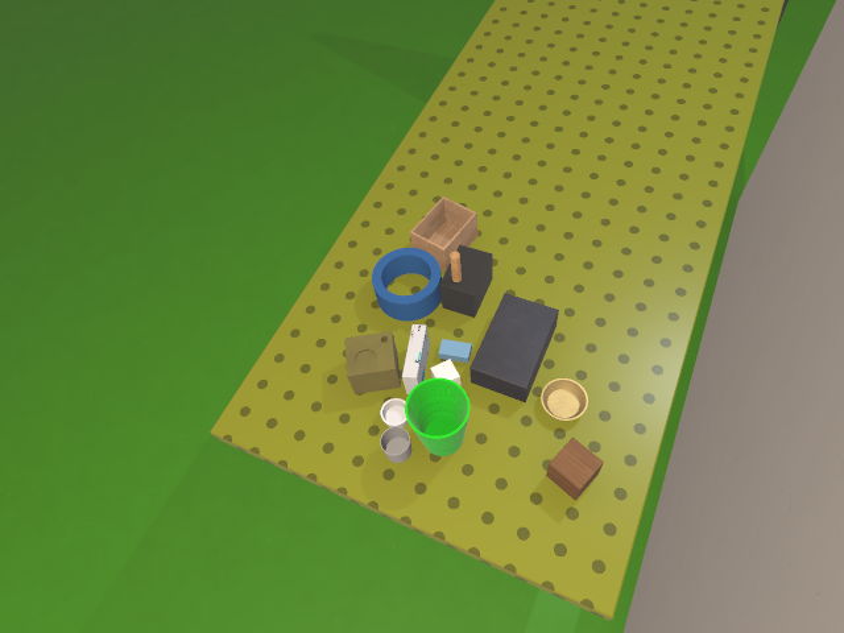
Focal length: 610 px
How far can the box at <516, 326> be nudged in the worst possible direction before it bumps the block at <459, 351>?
15 mm
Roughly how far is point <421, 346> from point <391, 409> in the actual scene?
99 mm
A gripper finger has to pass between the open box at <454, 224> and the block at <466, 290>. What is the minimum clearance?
16 mm
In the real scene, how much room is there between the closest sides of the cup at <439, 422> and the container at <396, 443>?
10 mm
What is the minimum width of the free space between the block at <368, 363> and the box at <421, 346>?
10 mm
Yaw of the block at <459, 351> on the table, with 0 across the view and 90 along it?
14 degrees
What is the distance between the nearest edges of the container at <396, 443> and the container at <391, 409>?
9 mm
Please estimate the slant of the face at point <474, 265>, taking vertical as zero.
90 degrees
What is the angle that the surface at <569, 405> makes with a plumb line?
90 degrees
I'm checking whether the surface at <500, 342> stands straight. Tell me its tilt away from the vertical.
90 degrees
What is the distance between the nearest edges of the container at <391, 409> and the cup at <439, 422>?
19 mm
